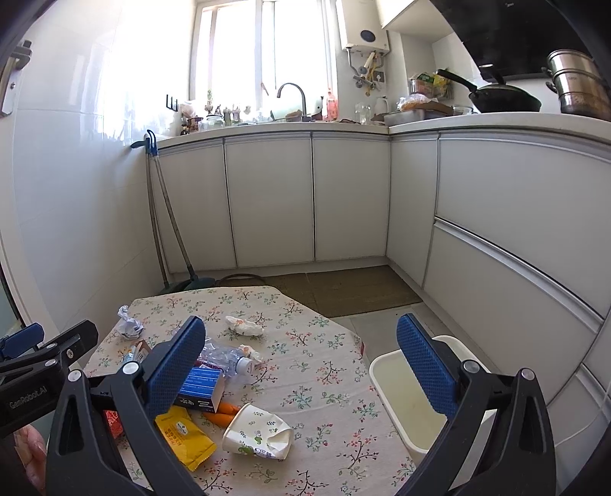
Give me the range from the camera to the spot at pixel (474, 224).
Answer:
22.6 in, roughly.
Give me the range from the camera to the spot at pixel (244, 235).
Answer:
43.9 in, roughly.
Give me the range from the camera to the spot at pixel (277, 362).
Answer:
15.8 in, roughly.
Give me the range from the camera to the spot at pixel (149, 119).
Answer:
33.7 in, roughly.
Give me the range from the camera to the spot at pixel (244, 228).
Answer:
43.3 in, roughly.
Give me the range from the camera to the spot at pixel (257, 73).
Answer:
52.8 in, roughly.
